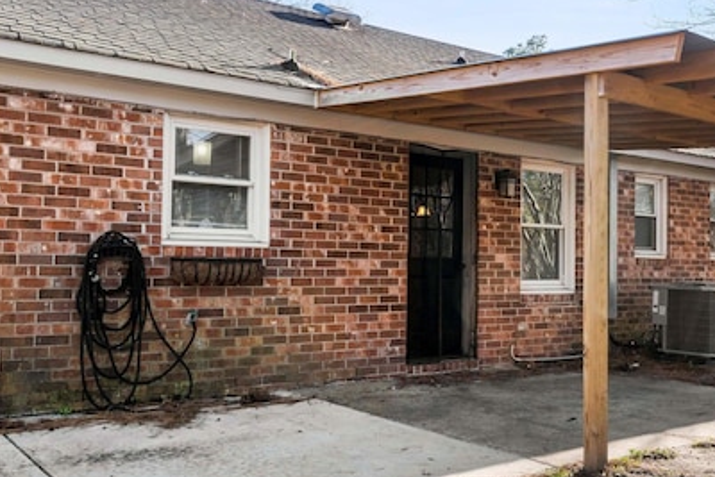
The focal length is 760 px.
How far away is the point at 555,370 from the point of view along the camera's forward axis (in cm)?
824

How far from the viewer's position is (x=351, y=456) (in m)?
4.43

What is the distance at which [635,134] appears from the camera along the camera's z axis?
720 cm

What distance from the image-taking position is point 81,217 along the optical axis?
5.88 m

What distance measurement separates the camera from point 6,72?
5627 mm

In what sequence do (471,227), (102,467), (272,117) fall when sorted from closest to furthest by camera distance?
(102,467), (272,117), (471,227)

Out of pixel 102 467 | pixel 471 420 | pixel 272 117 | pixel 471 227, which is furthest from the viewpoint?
pixel 471 227

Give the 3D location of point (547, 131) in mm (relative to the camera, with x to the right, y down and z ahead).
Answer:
(1838, -1032, 7273)

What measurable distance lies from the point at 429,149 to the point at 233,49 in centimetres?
222

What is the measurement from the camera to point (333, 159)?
717 cm

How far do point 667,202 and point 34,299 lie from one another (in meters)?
8.01

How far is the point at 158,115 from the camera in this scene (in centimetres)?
627

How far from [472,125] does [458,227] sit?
1.54 metres

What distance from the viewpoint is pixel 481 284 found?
322 inches

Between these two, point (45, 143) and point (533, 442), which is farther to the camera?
point (45, 143)

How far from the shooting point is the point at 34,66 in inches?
224

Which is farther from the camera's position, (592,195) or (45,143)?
(45,143)

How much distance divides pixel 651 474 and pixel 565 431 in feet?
3.67

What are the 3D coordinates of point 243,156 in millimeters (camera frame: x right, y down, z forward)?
(-989, -716, 6754)

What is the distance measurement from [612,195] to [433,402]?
411 cm

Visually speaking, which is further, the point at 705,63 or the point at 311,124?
the point at 311,124

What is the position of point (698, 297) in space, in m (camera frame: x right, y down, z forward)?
(4.11, 0.71, 8.89)

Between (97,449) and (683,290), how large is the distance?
7.19m
